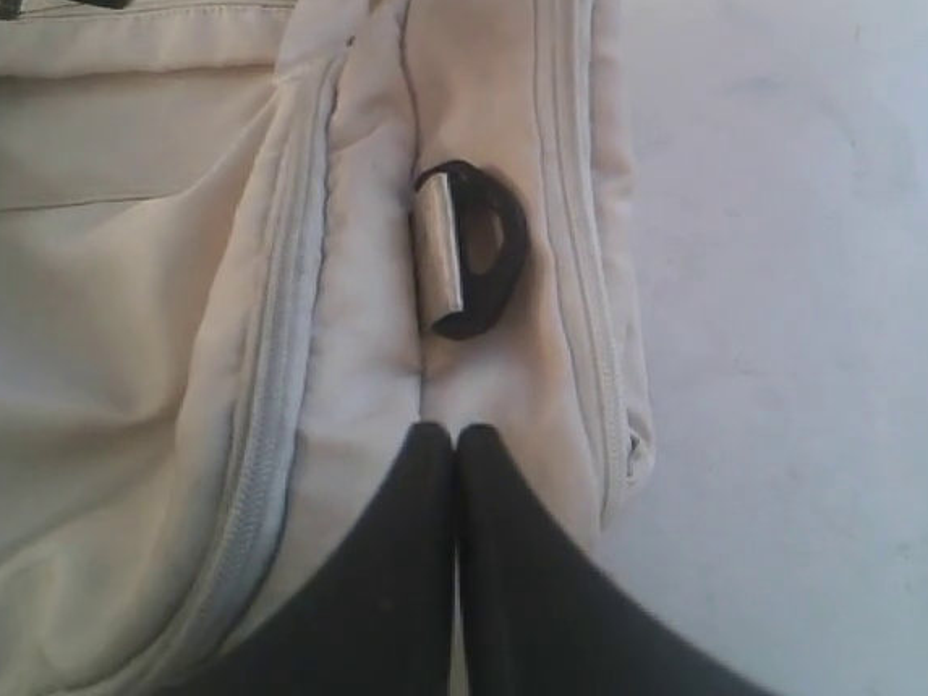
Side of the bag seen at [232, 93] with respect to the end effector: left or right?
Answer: left
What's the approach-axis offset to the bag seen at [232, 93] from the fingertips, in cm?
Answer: 24.8
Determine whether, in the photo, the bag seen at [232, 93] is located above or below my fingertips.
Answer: above
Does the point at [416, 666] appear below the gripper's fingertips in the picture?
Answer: yes
